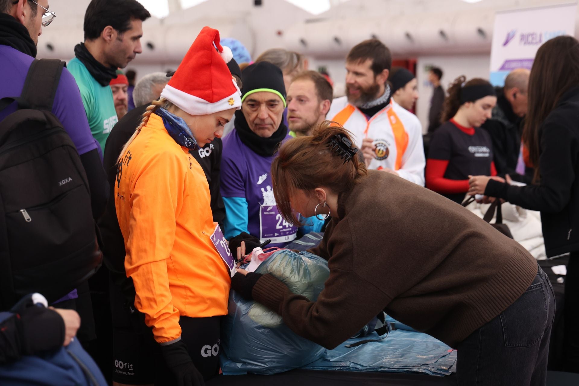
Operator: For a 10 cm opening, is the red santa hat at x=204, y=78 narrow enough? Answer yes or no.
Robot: No
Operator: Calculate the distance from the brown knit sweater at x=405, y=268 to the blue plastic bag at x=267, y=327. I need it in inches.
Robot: About 19.5 in
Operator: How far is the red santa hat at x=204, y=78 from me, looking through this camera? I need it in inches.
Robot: About 94.3 in
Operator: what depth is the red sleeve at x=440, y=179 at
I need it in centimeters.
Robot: About 424.6 cm
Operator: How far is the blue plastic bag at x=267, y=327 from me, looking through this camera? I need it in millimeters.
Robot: About 2504 mm
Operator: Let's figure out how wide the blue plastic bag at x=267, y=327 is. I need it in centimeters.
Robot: About 34.7 cm
